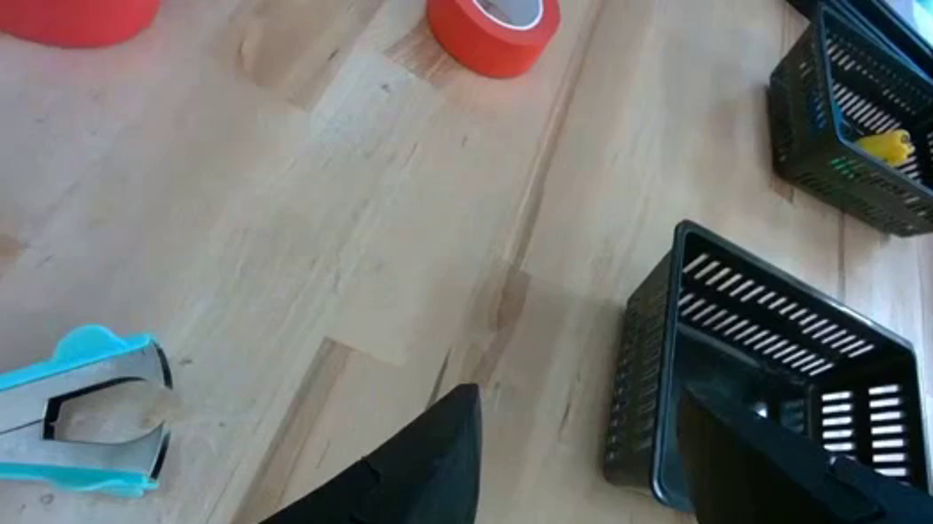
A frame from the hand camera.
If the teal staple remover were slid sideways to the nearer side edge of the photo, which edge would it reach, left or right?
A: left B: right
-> A
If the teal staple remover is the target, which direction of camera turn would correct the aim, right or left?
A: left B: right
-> A
